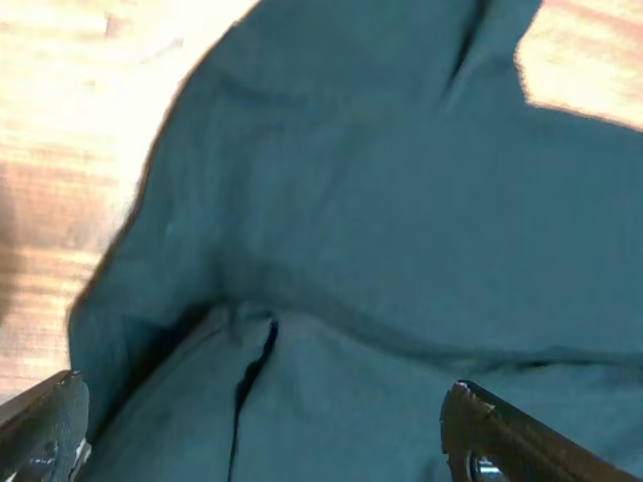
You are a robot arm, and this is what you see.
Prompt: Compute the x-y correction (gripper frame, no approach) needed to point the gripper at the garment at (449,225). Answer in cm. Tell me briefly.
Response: Shift 11.7 cm right and 4.2 cm down.

